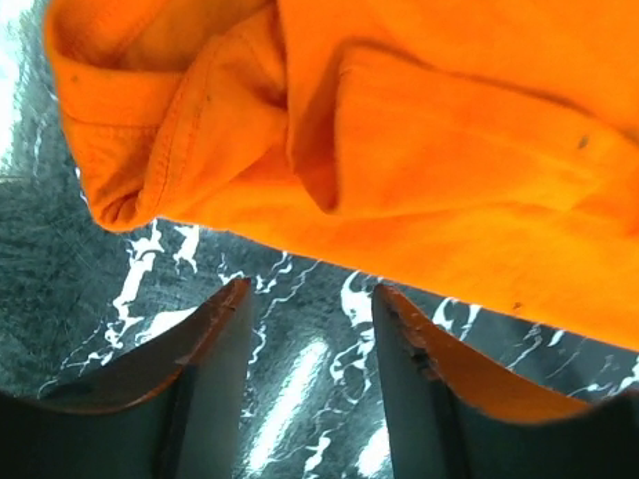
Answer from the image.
What's the distance to pixel (556, 178) from the camera position?
1: 42.7 centimetres 2: 20.4 centimetres 3: 61.8 centimetres 4: 29.5 centimetres
2
How far is pixel (36, 278) from where the picture was taken?
1: 41.7 centimetres 2: 19.9 centimetres
2
Give me the direct distance from pixel (556, 178) to pixel (94, 94).
1: 127.4 centimetres 2: 64.3 centimetres 3: 16.4 centimetres 4: 32.5 centimetres
3
Identify whichever of pixel (106, 380) and pixel (232, 89) lies farther from the camera.
1: pixel (106, 380) 2: pixel (232, 89)
2
Estimate how far from the lens pixel (570, 49) is.
1: 6.7 centimetres 2: 18.5 centimetres 3: 11.2 centimetres
2
How much distance separates the camera from pixel (414, 274)?
1: 23.8 centimetres 2: 11.2 centimetres
1
Checking: how far is pixel (94, 94) from my camera right now?
1: 9.4 centimetres 2: 14.9 centimetres
2
